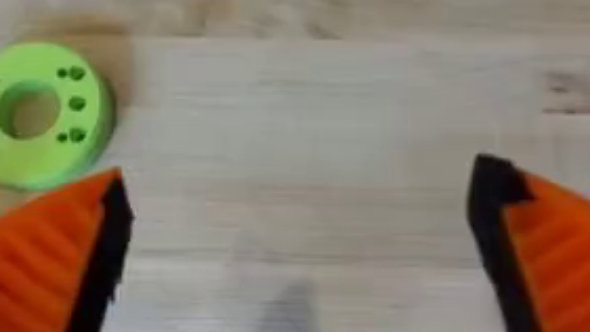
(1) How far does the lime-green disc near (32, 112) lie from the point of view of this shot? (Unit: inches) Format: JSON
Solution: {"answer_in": 18.1}
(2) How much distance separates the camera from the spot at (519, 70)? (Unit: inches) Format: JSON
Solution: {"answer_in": 18.2}
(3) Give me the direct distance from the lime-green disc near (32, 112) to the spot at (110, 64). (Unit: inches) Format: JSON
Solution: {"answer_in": 2.2}
